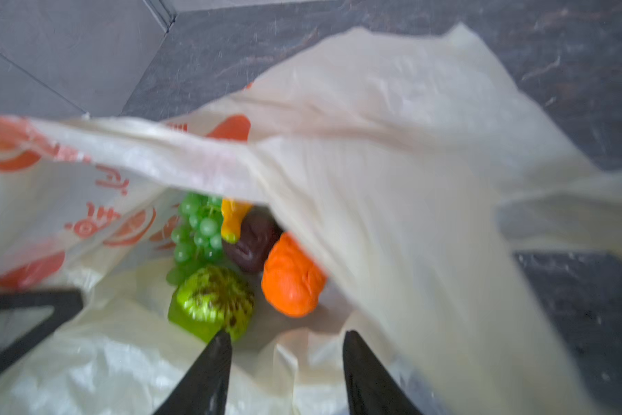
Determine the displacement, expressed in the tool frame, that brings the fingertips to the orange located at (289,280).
0.3 centimetres right, 4.0 centimetres down and 7.5 centimetres forward

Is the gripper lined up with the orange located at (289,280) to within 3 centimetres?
No

